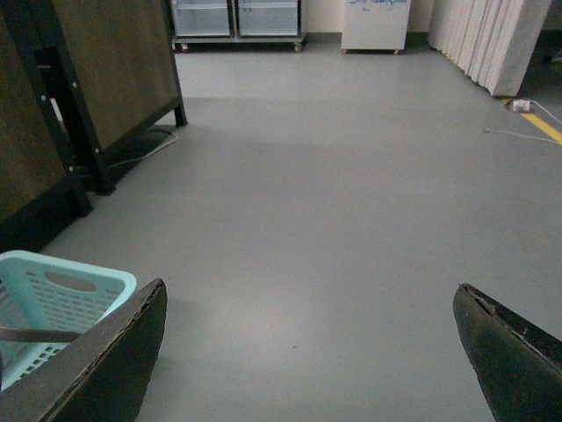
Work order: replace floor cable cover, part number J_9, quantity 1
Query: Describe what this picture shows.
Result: A robot gripper's dark fingers frame a wide, mostly empty grey floor, with a pale green basket at the lower left, a dark-framed brown panel on the left and white furniture at the back.
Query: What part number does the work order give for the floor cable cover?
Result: The work order gives the part number as J_9.
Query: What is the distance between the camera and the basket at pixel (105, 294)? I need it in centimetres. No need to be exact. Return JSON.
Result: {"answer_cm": 57}
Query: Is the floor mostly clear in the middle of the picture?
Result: Yes, mostly clear.
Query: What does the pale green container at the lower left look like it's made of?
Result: Plastic
